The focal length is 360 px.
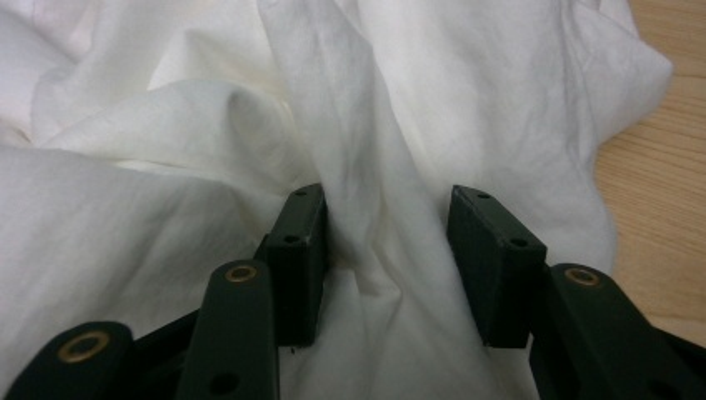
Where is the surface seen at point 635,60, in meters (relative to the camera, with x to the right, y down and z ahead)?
(0.097, -0.047, 0.123)

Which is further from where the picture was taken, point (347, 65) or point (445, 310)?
point (347, 65)

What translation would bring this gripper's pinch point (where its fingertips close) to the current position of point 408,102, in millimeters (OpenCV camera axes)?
(9, -38, 5)

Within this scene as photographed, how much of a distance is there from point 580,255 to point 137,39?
0.166 m

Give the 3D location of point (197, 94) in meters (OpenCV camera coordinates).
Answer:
(-0.047, -0.032, 0.110)

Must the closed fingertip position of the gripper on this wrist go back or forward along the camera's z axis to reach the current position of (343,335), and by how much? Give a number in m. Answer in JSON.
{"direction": "back", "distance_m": 0.028}

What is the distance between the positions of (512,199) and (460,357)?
47 mm

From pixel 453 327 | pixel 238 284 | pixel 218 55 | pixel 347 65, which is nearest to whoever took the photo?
pixel 238 284

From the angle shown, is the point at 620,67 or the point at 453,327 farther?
the point at 620,67

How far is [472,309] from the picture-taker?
0.275 feet

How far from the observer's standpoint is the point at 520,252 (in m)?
0.069

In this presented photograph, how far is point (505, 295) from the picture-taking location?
72 mm

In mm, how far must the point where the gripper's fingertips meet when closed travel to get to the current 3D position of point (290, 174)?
34

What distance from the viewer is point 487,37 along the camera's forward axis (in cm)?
11.7

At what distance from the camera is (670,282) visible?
0.110 m

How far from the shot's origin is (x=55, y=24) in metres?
0.165

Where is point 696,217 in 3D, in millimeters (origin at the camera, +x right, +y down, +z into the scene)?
(115, 6, 120)

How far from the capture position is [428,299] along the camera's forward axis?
8.9 cm

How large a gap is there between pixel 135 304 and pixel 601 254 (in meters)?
0.120

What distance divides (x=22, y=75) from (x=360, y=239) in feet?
0.485

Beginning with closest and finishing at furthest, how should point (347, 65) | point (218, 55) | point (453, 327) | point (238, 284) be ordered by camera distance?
point (238, 284) → point (453, 327) → point (347, 65) → point (218, 55)

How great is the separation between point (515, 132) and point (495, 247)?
5.1cm

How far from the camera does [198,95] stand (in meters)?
0.109

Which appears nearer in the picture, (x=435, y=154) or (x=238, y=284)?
(x=238, y=284)

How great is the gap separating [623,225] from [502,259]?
7.5cm

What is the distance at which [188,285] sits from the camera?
0.096 metres

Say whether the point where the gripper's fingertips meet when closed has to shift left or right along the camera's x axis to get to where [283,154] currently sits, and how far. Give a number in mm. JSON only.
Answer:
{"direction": "left", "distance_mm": 31}
